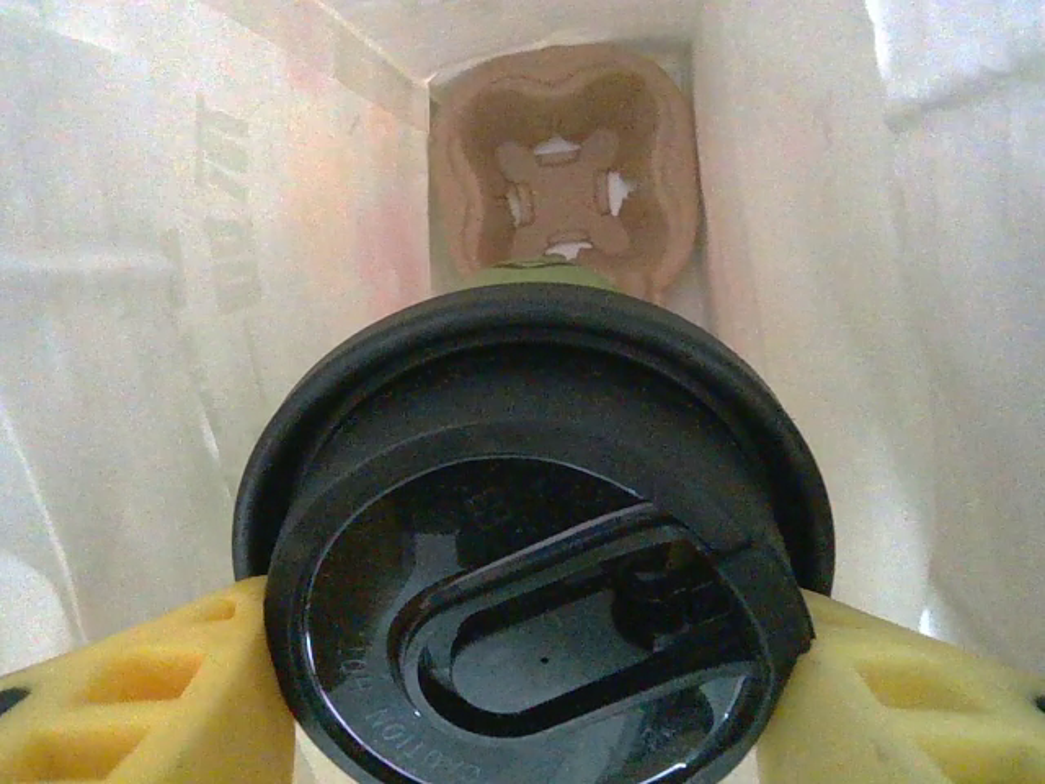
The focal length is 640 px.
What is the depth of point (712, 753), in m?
0.08
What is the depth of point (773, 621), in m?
0.07
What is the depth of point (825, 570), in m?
0.09
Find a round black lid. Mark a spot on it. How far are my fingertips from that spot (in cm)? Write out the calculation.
Where the fingertips would meet: at (528, 621), depth ≈ 9.4 cm
Round black lid: at (534, 518), depth ≈ 7.4 cm
Forward = object depth − fingertip depth = 7.4 − 9.4 = -2.0 cm
Right of the fingertips ≈ 0.0 cm
Down from the fingertips ≈ -1.9 cm
Total distance = √(forward² + right² + down²) = √((-2.0)² + 0.0² + (-1.9)²) = 2.8 cm
